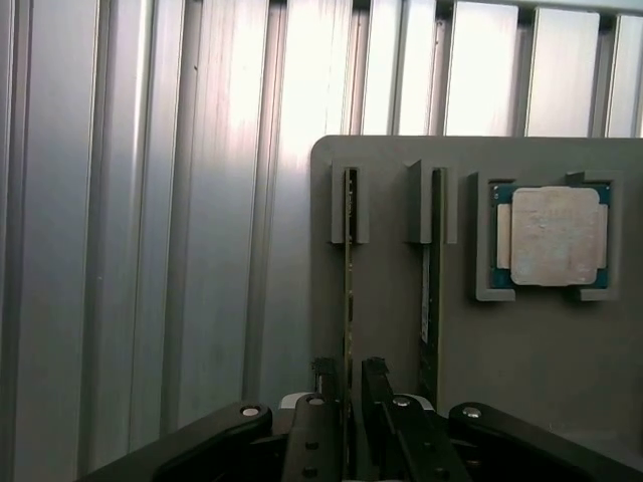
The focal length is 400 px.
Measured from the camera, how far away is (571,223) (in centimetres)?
17.1

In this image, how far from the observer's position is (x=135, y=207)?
190mm

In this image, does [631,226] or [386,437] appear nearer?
[386,437]

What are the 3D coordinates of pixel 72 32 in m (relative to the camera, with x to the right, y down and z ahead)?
(-0.118, -0.102, 0.187)

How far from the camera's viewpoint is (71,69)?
7.38 inches

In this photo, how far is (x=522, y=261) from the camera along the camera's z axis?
0.564 feet

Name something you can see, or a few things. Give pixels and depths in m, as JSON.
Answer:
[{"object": "square silver processor", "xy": [551, 236], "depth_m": 0.171}, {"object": "grey holder", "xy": [543, 352], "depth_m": 0.187}]

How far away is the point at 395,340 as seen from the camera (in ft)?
0.608

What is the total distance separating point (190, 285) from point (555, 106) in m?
0.197

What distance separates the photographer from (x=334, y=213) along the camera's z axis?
16.7 centimetres

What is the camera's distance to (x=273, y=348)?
7.54 inches

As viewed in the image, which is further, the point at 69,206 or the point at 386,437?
the point at 69,206

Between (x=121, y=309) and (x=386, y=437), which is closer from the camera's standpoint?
(x=386, y=437)

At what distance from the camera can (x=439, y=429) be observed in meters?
0.088

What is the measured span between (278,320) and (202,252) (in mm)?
49

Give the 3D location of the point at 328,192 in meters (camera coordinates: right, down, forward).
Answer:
(0.004, -0.025, 0.184)

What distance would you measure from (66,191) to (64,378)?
0.300ft

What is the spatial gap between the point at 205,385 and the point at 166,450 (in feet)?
0.383
